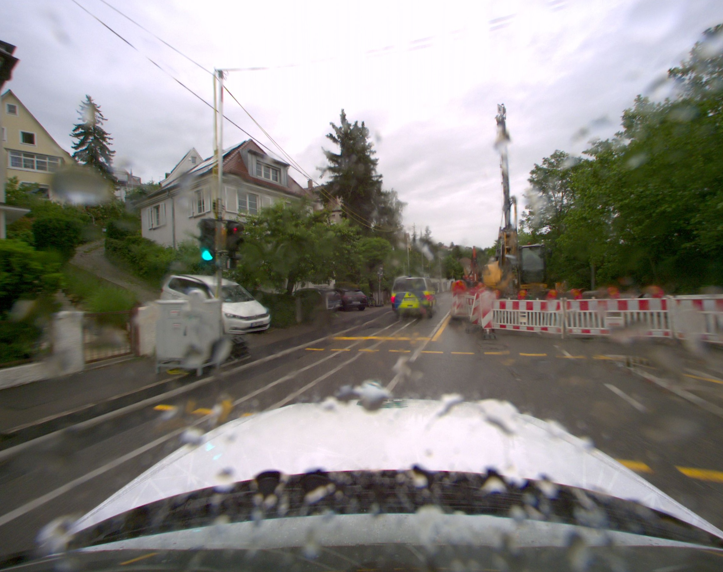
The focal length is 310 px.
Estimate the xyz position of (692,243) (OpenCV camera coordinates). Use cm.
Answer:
(1260, -160, 1105)

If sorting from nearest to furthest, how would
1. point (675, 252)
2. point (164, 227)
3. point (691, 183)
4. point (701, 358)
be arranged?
point (701, 358)
point (691, 183)
point (675, 252)
point (164, 227)

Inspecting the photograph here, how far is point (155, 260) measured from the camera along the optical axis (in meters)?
16.5

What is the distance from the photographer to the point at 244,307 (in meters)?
10.5

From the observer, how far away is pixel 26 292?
6082mm

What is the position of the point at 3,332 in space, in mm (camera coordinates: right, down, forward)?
(-5641, 724, 5218)

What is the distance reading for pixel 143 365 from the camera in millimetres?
6941

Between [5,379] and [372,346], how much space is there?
642 centimetres

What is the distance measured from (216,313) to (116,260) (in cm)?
1820

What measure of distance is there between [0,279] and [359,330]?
8.41 metres

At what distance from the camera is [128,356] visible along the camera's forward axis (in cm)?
705

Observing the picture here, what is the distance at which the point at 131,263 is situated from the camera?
18.5 metres

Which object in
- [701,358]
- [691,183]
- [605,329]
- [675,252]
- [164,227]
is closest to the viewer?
[701,358]

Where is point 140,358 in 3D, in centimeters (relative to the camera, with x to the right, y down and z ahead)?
(-473, 153, 694)

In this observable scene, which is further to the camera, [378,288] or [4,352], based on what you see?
[378,288]

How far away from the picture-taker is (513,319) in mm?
10536

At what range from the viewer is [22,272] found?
5790mm

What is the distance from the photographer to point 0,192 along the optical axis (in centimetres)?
954

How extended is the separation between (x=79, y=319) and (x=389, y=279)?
21981 mm

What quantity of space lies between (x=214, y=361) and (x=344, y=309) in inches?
570

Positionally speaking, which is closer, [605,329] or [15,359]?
[15,359]

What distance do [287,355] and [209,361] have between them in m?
1.76

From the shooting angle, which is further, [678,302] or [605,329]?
[605,329]
